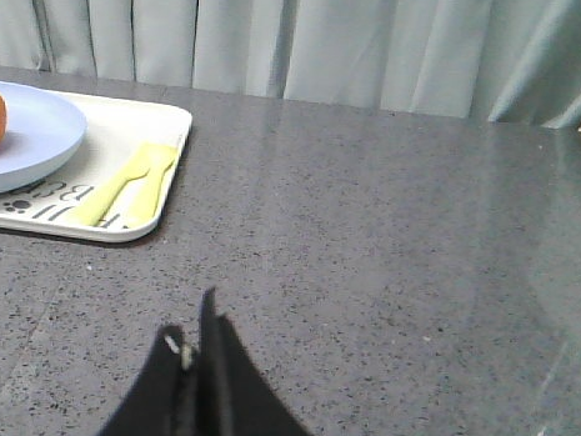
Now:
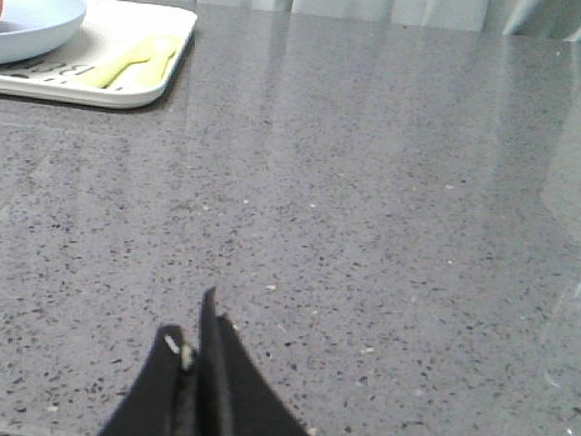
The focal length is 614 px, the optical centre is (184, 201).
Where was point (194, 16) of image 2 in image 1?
[189, 117]
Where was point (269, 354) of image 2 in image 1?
out of view
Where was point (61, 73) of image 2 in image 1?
[62, 197]
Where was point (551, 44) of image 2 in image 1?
[534, 135]
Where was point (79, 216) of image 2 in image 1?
[76, 392]
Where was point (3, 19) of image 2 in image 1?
[6, 126]
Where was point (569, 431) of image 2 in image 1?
out of view
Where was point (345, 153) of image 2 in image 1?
[329, 293]
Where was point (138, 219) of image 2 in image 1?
hidden
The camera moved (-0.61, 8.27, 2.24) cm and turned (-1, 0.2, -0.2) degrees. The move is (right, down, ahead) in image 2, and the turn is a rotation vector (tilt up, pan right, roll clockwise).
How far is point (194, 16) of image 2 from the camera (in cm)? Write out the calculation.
Match in image 1: (189, 117)
Lens distortion: small
Corrected for the turn = (189, 117) rotated by (1, -0.2, 0.2) degrees = (187, 106)
Disparity in y = 106 - 16 = 90 px
Pixels from centre = 106 - 201 = -95 px
Depth = (focal length * move down - pixels from centre * move ahead) / disparity = (614 * 8.27 - (-95) * 2.24) / 90 = (5077.78 - (-212.8)) / 90 = 5290.58 / 90 = 58.8 cm
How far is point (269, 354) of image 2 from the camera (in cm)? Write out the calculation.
Match in image 1: out of view, so can't triangulate
Estimated depth ≈ 22.0 cm
